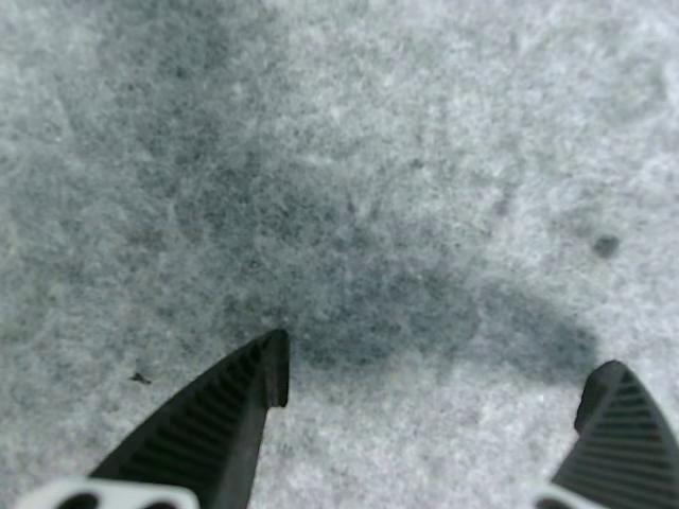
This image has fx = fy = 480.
What's the distance to the surface at (534,208) from the camera position (meters)? Answer in JSON.
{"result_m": 0.115}
What's the range from the camera to the surface at (184,474) (meters)? Answer in JSON.
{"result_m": 0.080}
What's the depth of the surface at (608,120) in this frame (meters)? Answer in JSON.
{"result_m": 0.113}
